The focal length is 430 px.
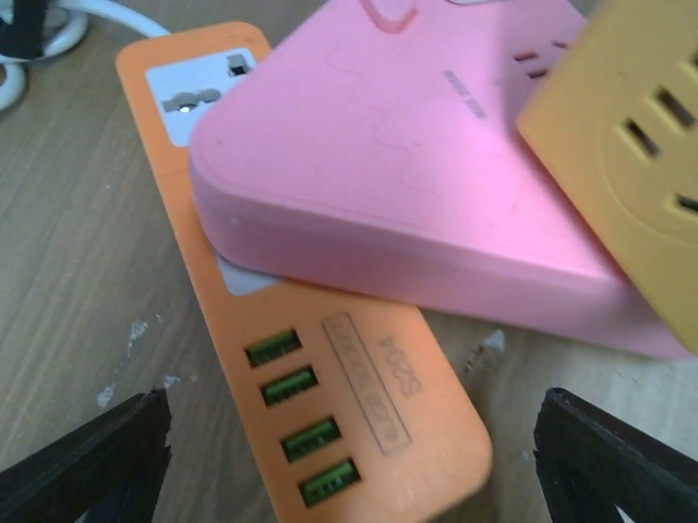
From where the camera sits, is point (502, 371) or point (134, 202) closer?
point (502, 371)

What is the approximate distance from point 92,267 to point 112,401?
0.054m

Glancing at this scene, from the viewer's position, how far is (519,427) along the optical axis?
0.392 feet

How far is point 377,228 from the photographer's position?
0.082m

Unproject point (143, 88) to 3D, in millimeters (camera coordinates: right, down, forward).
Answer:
(-62, -54, 128)

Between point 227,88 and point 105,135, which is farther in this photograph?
point 105,135

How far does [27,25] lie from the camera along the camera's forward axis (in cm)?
18.5

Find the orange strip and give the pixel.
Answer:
[327, 414]

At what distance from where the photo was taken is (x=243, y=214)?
3.33 inches

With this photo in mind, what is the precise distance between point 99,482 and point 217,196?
0.054 m

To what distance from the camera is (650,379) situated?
0.379 ft

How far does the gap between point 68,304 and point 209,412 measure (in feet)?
0.252

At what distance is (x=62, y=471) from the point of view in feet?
0.202

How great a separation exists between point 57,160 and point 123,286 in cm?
7.6

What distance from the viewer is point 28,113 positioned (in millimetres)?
204

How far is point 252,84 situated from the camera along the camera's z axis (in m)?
0.095

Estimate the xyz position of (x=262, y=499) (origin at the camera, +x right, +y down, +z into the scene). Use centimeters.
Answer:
(-2.6, 7.1, 13.0)

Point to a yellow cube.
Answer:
[634,142]

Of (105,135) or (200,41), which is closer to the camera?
(200,41)

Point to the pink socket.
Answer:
(404, 184)
